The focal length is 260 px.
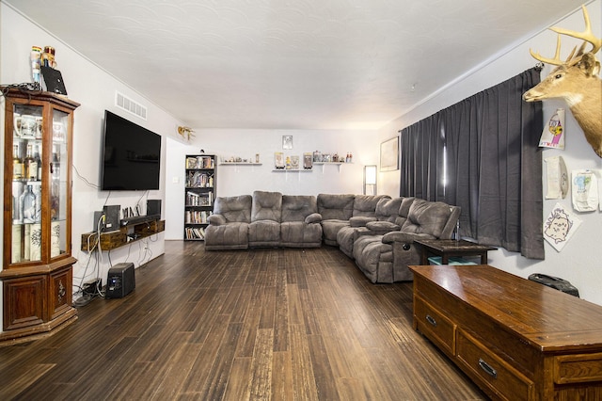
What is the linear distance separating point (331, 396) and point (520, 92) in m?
2.85

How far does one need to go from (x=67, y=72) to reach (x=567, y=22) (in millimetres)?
4373

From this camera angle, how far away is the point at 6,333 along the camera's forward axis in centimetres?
185

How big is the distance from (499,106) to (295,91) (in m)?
2.37

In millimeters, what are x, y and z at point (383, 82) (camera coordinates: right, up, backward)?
(1054, 1511, -3287)

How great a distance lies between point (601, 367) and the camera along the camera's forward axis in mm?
1023

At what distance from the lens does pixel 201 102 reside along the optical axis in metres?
4.09

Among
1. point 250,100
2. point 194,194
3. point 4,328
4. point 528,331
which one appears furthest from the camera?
point 194,194

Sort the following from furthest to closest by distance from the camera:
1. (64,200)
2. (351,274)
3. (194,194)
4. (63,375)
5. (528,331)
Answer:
(194,194) → (351,274) → (64,200) → (63,375) → (528,331)

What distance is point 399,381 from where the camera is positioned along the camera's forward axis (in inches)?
58.1

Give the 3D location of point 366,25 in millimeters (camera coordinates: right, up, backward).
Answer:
(539, 1439, -2117)

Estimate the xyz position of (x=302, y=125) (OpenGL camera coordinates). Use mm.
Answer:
(31, 1640, -5629)

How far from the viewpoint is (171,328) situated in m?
2.04

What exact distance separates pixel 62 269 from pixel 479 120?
421 centimetres

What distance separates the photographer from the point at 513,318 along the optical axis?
1191mm

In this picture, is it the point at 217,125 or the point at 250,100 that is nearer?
the point at 250,100

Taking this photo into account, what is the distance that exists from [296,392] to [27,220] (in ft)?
7.77

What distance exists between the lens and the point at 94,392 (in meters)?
1.39

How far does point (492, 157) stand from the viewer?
8.48ft

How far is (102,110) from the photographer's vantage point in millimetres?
2953

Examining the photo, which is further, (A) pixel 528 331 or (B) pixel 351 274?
(B) pixel 351 274

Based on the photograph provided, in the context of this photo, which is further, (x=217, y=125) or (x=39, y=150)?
(x=217, y=125)

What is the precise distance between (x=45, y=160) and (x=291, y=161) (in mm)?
4365
